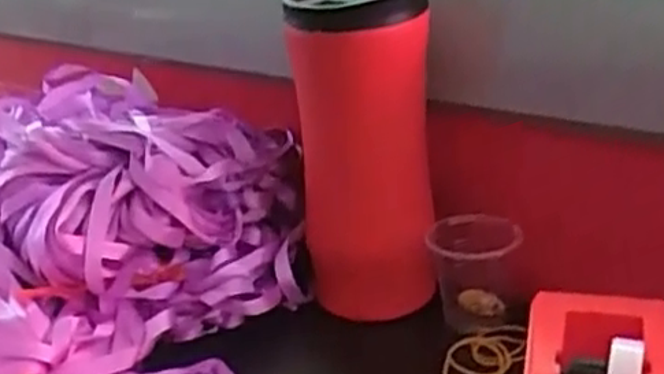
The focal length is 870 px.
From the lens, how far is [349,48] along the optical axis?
442mm

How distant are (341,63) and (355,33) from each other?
0.02 metres

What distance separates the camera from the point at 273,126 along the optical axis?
0.61 metres

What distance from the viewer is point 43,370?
0.43 metres

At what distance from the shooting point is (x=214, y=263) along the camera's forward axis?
50.4 cm

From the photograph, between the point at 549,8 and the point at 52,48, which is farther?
the point at 52,48

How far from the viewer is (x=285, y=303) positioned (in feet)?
1.68

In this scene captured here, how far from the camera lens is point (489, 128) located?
0.48 meters

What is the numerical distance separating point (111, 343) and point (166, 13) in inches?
12.70

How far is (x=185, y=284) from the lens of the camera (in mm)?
500

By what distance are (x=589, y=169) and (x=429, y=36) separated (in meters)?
0.11

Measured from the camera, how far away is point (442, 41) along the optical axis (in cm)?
47.9

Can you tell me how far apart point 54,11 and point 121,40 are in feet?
0.31

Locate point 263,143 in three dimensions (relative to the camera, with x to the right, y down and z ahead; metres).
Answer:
(-0.047, -0.030, 0.596)

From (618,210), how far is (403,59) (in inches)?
5.19

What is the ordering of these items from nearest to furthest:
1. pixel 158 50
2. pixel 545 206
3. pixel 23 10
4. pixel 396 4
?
pixel 396 4, pixel 545 206, pixel 158 50, pixel 23 10

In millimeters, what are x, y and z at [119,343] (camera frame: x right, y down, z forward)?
(-111, 82, 449)

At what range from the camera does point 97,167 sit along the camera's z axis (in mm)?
510

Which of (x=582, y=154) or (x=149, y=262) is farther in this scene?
(x=149, y=262)

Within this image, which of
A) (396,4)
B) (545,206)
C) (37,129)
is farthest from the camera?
(37,129)

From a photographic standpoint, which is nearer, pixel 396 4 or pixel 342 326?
pixel 396 4

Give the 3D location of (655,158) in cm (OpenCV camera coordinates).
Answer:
(15.1, -1.3, 42.5)

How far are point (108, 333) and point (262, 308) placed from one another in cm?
9.2
